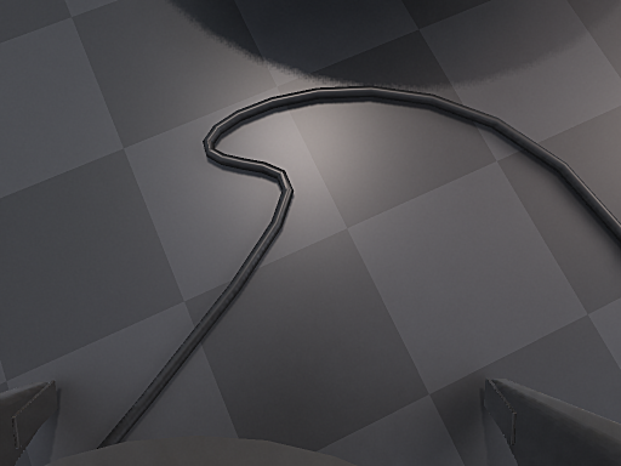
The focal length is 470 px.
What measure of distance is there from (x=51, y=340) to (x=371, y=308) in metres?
0.08

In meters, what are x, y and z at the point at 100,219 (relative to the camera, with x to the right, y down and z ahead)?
(-0.054, -0.004, 0.120)

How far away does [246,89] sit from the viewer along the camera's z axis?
0.424 ft

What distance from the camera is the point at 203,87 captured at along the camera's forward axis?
0.423ft

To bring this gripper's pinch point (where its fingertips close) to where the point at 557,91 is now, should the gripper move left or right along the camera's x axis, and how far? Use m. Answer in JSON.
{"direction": "right", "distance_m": 0.078}

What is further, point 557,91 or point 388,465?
point 557,91

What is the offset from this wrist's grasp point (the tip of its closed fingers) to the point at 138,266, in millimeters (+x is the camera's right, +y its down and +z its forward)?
(-34, -28, 10)

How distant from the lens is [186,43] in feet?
0.43

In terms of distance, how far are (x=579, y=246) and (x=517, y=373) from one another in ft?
0.12

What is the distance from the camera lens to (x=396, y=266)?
118 mm

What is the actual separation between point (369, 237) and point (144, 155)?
0.206 feet

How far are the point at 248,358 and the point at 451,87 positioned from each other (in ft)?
0.30

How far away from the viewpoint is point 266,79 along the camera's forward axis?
130mm

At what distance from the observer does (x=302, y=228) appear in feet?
0.39

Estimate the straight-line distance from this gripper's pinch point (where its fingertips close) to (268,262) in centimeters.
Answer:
3.1

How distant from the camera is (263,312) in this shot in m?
0.12

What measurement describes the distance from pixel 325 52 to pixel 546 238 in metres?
0.08

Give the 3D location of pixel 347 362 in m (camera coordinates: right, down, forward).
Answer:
(0.009, 0.031, 0.112)

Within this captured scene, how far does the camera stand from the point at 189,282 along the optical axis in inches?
4.57

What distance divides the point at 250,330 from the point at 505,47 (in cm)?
10.5

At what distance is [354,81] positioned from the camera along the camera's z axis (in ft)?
0.43

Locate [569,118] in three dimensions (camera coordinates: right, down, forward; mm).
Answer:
(71, -31, 128)
